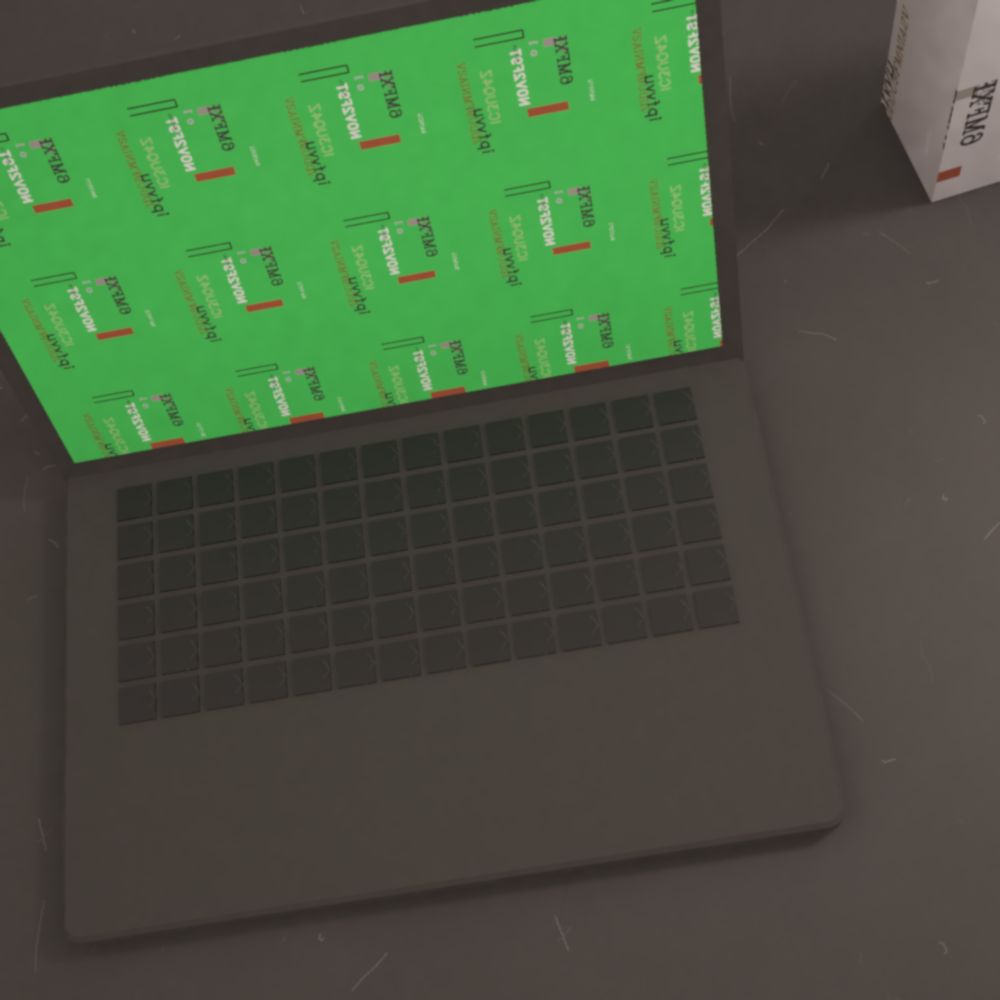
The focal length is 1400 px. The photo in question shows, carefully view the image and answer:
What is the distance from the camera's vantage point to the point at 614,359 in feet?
2.026

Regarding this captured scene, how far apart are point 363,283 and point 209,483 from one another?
0.124m

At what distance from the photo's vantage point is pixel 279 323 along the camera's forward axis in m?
0.590

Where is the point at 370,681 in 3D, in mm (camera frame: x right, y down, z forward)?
(-54, 76, 584)

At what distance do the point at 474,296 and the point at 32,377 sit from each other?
0.633ft

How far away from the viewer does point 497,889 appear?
0.555 m

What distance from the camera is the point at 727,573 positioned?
1.908 feet

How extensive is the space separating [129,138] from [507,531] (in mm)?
220

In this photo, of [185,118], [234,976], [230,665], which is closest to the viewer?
[185,118]

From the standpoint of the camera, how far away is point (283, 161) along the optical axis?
535mm

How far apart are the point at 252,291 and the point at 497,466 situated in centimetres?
12.9

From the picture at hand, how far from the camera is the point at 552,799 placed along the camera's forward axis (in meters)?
0.555

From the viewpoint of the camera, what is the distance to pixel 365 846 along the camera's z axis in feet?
1.829

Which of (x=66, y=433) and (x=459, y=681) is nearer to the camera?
(x=459, y=681)

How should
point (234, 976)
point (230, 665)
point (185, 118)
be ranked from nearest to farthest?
point (185, 118) < point (234, 976) < point (230, 665)

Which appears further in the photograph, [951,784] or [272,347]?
[272,347]

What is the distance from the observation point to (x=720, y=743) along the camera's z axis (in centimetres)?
55.4

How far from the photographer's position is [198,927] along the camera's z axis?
22.10 inches

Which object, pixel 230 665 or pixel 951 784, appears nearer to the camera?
pixel 951 784

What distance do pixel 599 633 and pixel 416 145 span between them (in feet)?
0.683

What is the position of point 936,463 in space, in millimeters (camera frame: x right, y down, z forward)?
(187, -16, 602)

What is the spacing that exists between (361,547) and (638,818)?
0.546 feet

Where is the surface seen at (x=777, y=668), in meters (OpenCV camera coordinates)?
(0.111, 0.068, 0.563)
